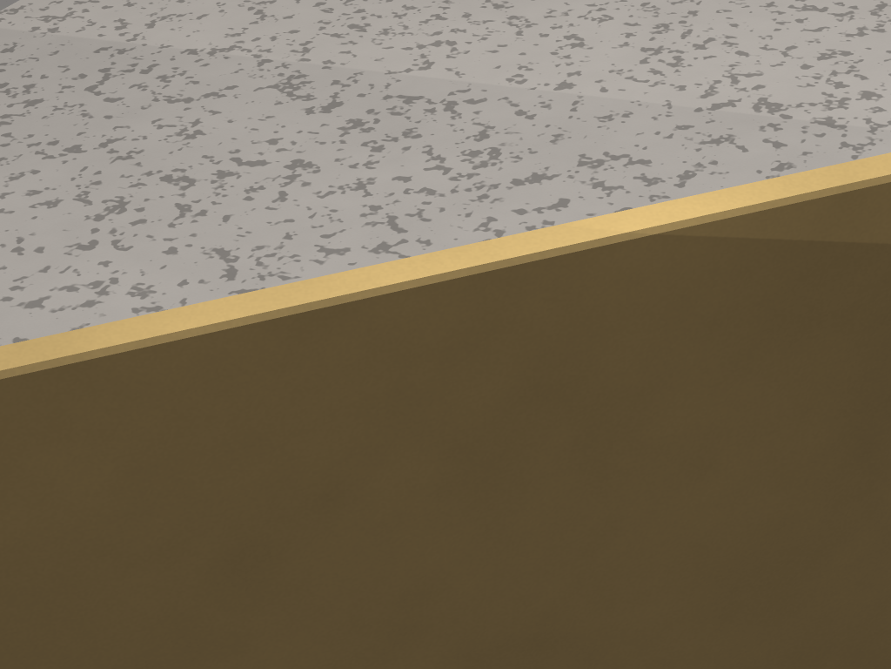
- the surface at [54, 651] depth (from camera): 36.0 centimetres
- camera range to the surface at [738, 375]: 37.3 centimetres
- 3D distance between the surface at [792, 504] and the surface at [637, 665]: 5.4 centimetres
- depth of the surface at [148, 468]: 33.6 centimetres
- 3D distance between the surface at [200, 523] and the surface at [654, 510]: 9.9 centimetres
- the surface at [200, 523] distance from viewpoint: 35.0 centimetres
